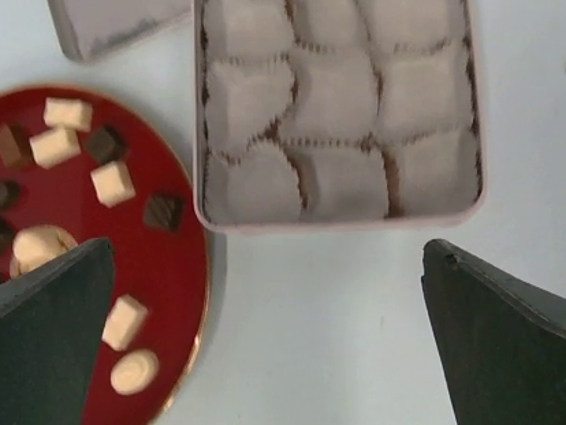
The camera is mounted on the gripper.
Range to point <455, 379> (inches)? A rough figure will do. 5 in
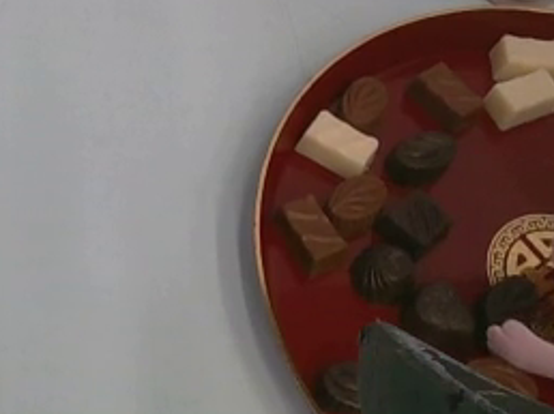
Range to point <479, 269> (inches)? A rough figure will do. 17 in
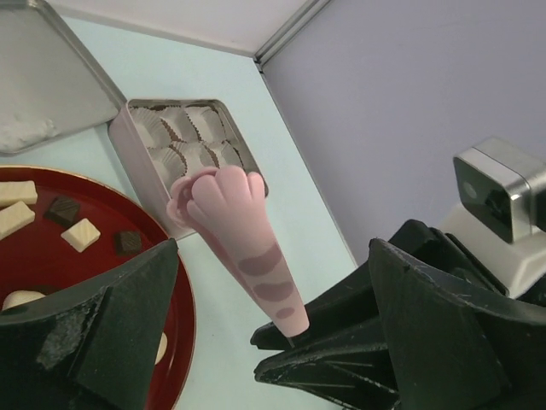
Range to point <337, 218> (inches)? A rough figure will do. 33 in
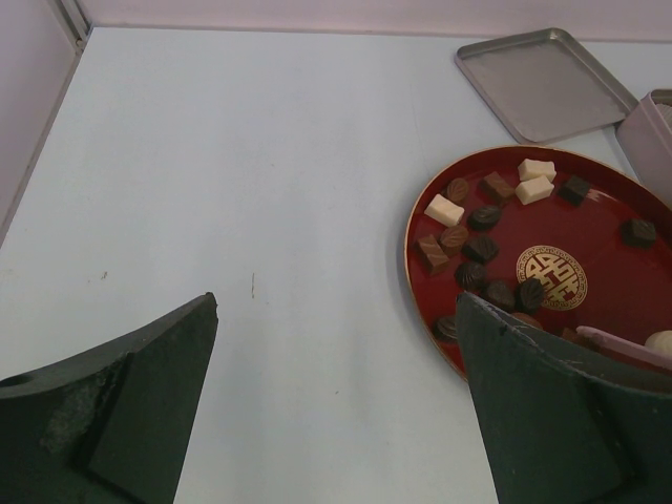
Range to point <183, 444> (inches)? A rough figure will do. 5 in
